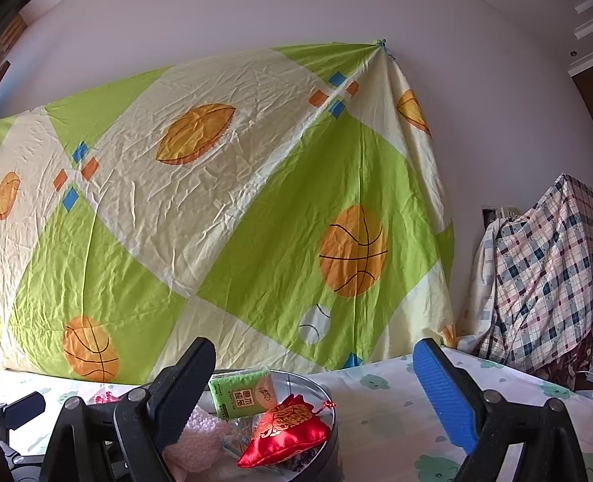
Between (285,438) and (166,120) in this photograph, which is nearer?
(285,438)

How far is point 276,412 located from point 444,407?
0.584 ft

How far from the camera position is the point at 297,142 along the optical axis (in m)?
0.46

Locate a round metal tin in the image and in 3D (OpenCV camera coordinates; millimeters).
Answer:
(310,475), at (7, 160, 125)

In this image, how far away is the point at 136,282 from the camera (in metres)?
0.39

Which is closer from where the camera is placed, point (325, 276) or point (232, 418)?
point (232, 418)

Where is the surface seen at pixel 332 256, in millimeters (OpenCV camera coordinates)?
(64, 27, 461)

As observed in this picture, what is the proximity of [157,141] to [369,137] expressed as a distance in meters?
0.42

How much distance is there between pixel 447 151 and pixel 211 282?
606 mm

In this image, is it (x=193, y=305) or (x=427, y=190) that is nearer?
(x=193, y=305)

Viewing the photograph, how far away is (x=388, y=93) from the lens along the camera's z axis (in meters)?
0.51

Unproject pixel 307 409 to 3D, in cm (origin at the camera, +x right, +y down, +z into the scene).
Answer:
(0.8, 15.7, 20.7)

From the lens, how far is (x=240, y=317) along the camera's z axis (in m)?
0.44

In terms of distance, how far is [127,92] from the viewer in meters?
0.41

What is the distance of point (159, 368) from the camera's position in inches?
15.87

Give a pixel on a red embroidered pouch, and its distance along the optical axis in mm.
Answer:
(287,431), 164 mm

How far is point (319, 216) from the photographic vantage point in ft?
1.55

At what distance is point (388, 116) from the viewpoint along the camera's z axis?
0.50 metres

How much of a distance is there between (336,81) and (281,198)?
0.31m

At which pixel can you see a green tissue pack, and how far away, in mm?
(242,393), 235 mm
